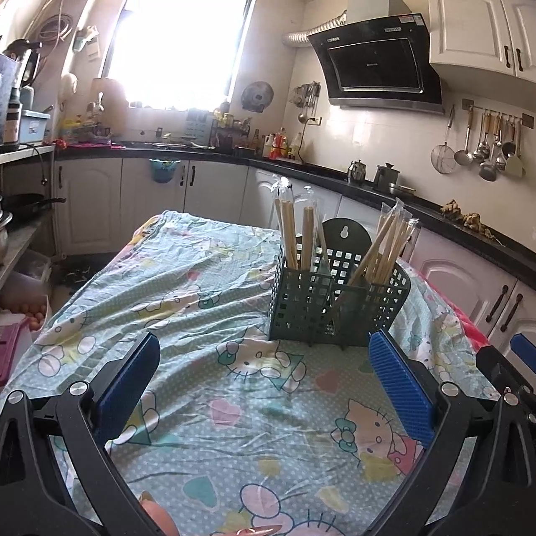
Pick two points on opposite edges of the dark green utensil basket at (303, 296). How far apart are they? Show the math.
Physical span ≈ 13.2 cm
Opposite edges: (335, 343), (345, 251)
Apparent span = √((345 - 335)² + (343 - 251)²) = 93 px
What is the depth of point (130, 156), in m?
1.226
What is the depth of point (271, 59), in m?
1.798
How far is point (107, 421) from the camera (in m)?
0.058
